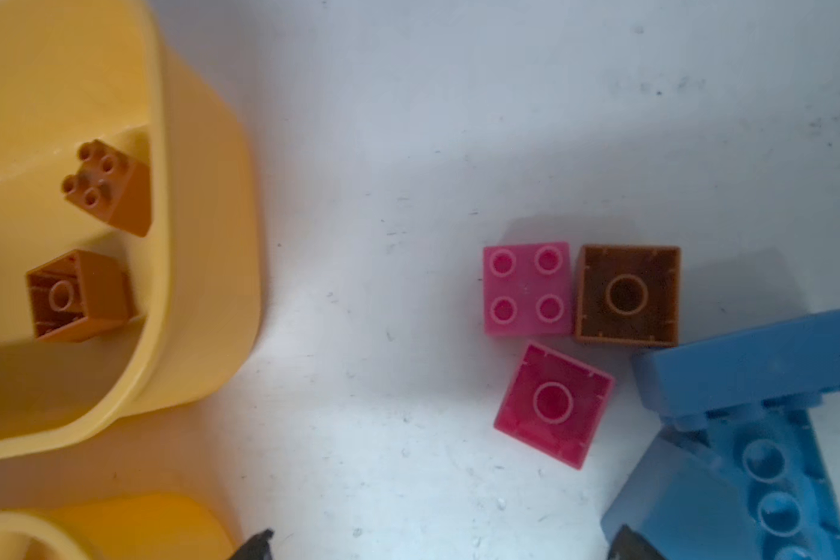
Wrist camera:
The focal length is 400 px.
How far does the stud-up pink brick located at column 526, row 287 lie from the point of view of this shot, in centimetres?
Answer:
Depth: 14.9 centimetres.
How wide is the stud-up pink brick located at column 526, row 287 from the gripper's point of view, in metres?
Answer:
Close to 0.033 metres.
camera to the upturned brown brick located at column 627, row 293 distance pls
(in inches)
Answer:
The upturned brown brick located at column 627, row 293 sits about 5.7 inches away.
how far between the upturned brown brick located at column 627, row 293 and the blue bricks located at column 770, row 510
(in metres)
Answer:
Looks like 0.082 metres.
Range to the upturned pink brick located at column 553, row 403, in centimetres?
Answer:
Approximately 14.2 centimetres.
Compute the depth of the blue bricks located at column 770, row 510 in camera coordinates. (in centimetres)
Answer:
I'd say 13.5 centimetres.
